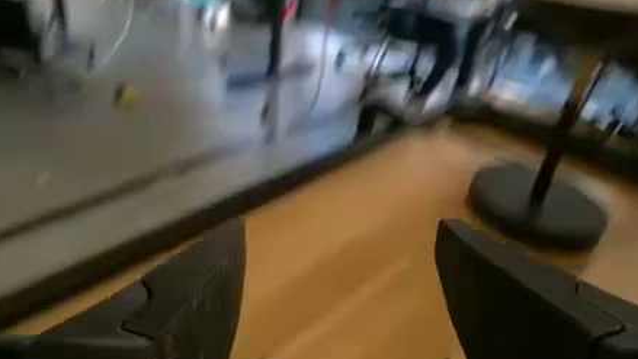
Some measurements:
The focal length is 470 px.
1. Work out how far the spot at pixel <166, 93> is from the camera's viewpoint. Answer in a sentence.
The range from the camera to the spot at pixel <166, 93> is 309.0 centimeters.
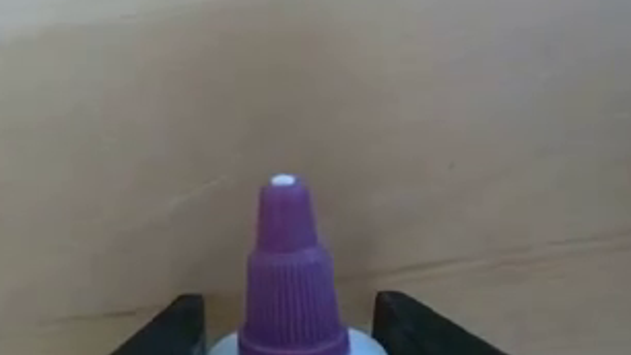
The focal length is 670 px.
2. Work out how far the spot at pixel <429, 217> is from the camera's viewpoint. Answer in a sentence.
The range from the camera to the spot at pixel <429, 217> is 12.0 centimeters.
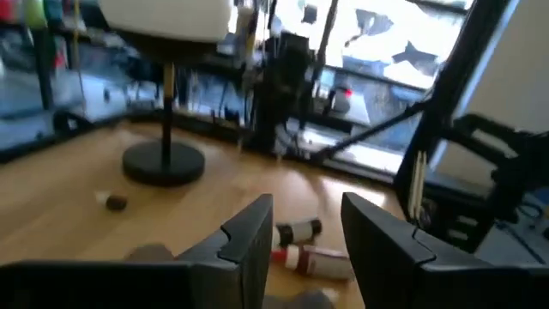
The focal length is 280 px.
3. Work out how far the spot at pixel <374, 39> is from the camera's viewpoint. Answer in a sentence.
The range from the camera to the spot at pixel <374, 39> is 286.9 centimeters.
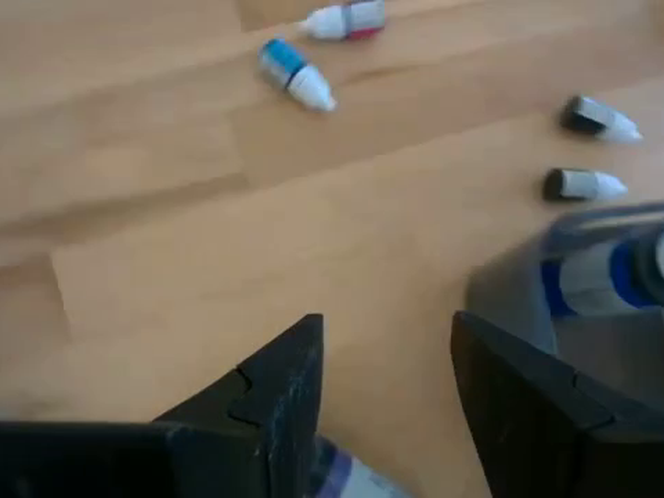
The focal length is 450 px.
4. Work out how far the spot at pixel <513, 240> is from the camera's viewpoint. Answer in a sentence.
The range from the camera to the spot at pixel <513, 240> is 27.7 centimeters.
